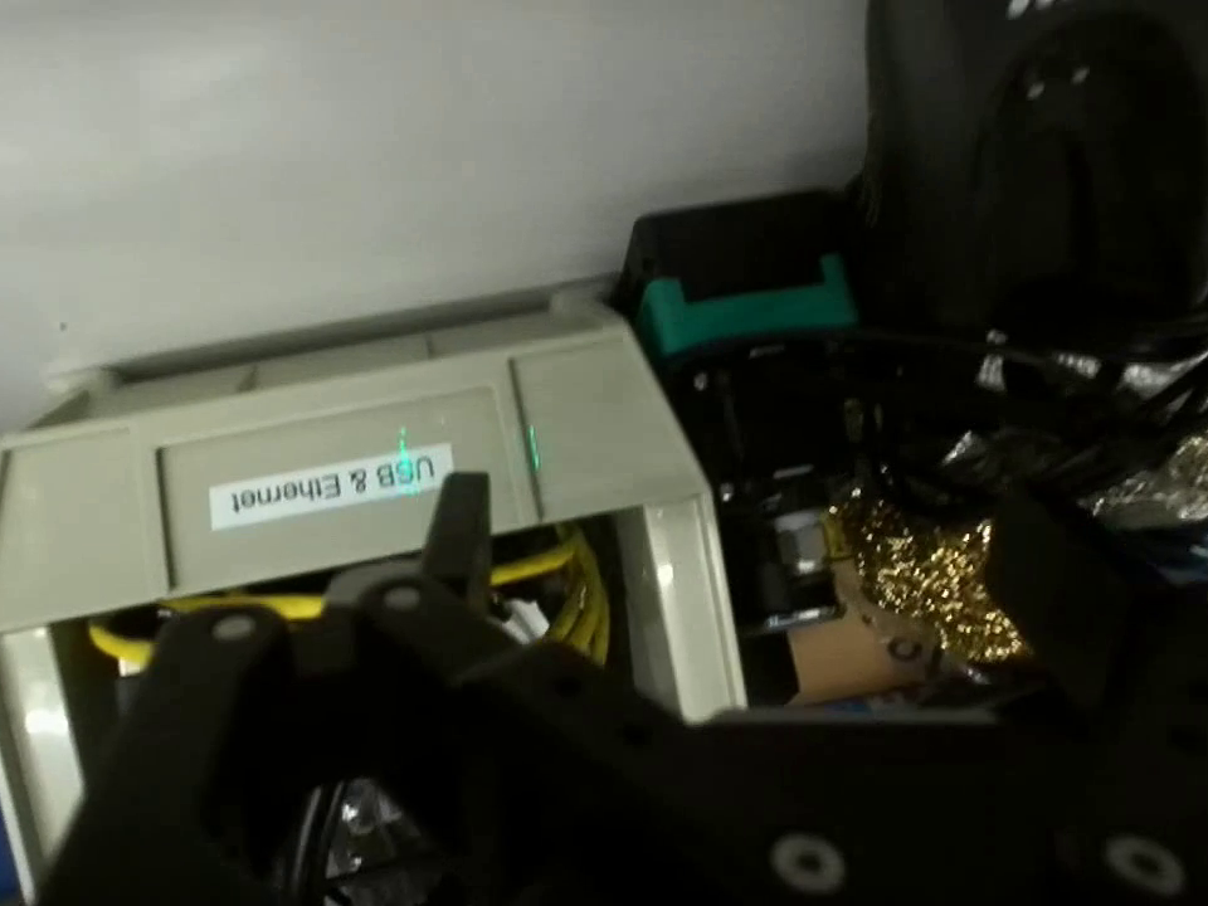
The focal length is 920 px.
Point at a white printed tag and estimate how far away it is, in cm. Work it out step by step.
Position in the image: (403, 473)
Edge pixels: (210, 510), (452, 462)
Span in the image = √((452 − 210)² + (510 − 462)²) = 247 px
Actual span ≈ 7.0 cm
Depth = focal length × actual span / span in the image = 920 × 7.0 / 247 = 26.1 cm
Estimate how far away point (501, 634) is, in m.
0.104
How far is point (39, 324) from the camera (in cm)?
30.3
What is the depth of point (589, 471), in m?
0.272
